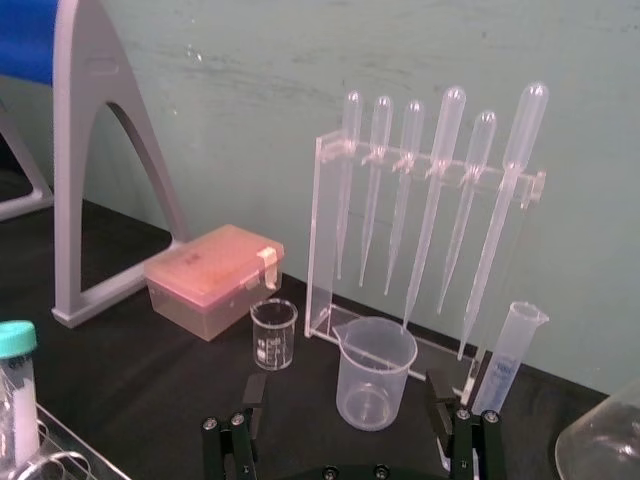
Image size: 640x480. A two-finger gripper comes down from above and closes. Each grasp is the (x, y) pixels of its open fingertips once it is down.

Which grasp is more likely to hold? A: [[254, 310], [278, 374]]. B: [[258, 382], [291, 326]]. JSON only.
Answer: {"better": "A", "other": "blocked"}

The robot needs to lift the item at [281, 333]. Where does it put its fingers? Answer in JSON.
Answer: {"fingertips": [[235, 341], [313, 346]]}

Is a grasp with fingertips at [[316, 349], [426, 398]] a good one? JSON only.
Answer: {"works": true}

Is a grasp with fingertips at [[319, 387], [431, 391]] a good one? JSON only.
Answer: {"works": true}

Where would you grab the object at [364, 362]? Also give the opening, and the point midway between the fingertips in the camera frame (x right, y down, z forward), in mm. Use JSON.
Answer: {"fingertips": [[316, 359], [425, 383]], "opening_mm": 82, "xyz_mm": [34, 93, 293]}

